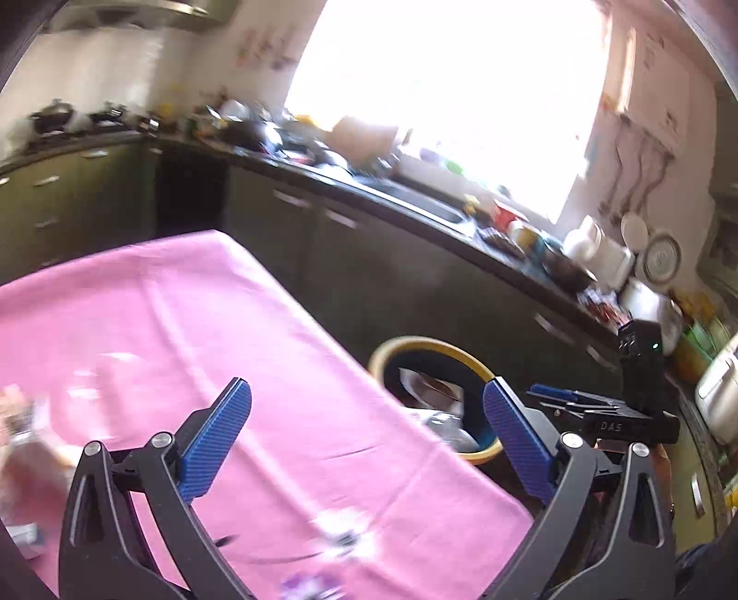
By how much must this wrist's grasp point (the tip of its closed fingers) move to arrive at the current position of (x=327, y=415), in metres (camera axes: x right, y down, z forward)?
(-0.034, 0.063, 0.102)

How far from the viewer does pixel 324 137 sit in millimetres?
1160

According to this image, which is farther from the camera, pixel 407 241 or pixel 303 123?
pixel 303 123

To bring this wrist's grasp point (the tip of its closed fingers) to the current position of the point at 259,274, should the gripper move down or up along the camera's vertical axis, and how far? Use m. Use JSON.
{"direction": "up", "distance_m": 0.073}

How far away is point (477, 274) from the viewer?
629 millimetres

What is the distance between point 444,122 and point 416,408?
1178 mm

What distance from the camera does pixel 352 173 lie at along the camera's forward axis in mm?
986

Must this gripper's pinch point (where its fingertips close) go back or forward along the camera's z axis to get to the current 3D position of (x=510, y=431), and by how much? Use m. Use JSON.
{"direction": "back", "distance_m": 0.049}

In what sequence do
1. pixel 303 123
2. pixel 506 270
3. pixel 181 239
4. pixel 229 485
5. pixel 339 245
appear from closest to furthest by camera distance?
1. pixel 229 485
2. pixel 181 239
3. pixel 506 270
4. pixel 339 245
5. pixel 303 123

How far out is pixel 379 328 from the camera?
0.800 m

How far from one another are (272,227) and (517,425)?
34.27 inches

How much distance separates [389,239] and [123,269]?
57.5 cm

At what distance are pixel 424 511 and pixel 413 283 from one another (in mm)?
576

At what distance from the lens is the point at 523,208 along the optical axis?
38.89 inches

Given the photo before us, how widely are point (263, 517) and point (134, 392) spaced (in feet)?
0.477

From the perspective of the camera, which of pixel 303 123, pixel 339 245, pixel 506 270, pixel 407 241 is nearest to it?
pixel 506 270

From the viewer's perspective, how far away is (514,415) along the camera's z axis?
0.080 meters

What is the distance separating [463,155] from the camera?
3.465ft

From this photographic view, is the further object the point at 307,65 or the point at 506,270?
the point at 307,65

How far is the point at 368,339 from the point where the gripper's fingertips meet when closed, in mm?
706

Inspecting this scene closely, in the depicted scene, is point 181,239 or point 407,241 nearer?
point 181,239

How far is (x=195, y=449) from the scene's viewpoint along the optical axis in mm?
63

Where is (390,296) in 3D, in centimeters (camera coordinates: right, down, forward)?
(6.3, -1.7, 74.8)

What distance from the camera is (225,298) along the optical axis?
0.311 meters

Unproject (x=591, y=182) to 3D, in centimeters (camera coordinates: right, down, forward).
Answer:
(90.9, -48.6, 79.7)

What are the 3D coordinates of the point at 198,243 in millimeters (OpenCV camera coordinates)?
(-244, -86, 353)

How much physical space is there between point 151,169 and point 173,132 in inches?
16.81
